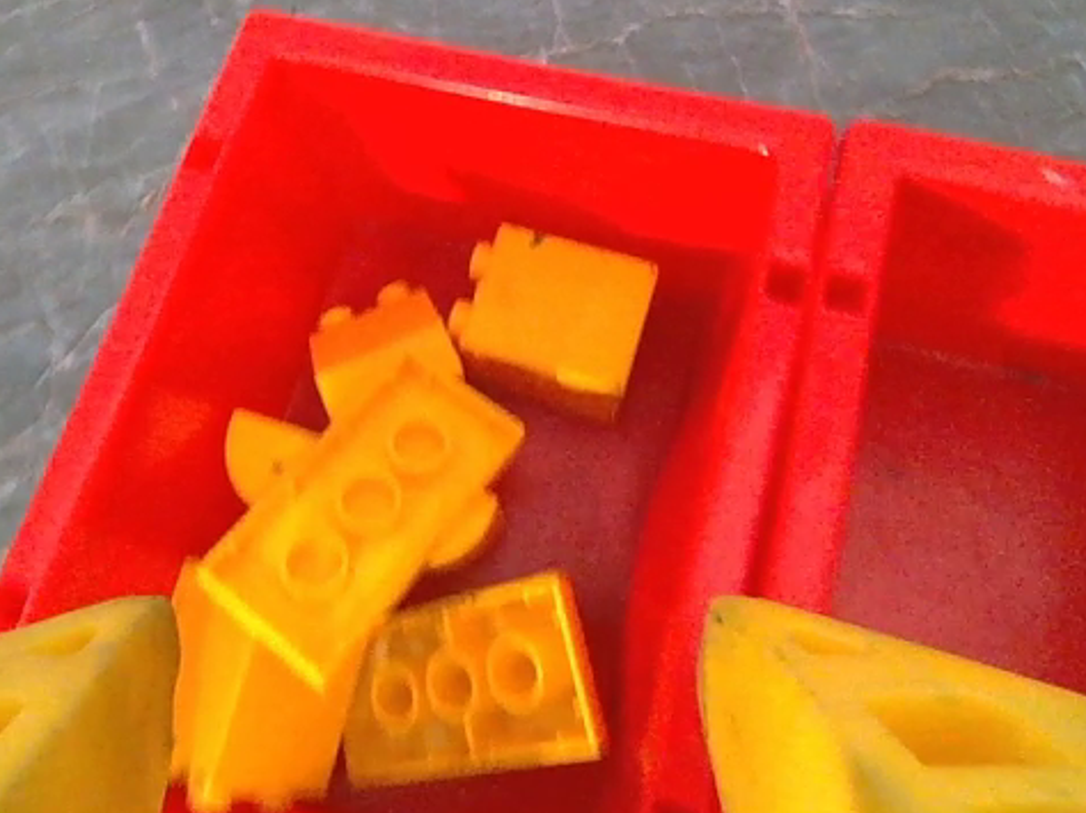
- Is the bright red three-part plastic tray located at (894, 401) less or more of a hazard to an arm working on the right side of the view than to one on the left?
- more
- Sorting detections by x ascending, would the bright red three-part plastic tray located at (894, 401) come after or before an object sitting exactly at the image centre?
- after
